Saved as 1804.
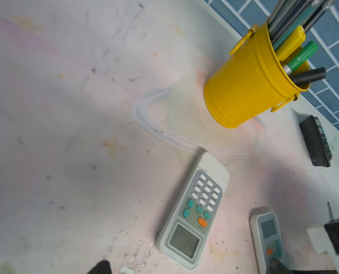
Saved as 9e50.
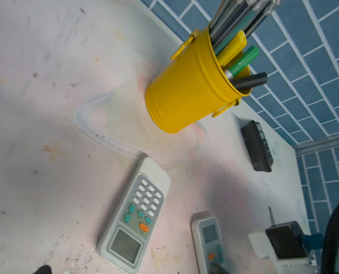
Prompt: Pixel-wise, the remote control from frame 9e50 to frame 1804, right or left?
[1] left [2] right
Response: 2

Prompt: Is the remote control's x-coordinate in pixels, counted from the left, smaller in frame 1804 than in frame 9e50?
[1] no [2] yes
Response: 1

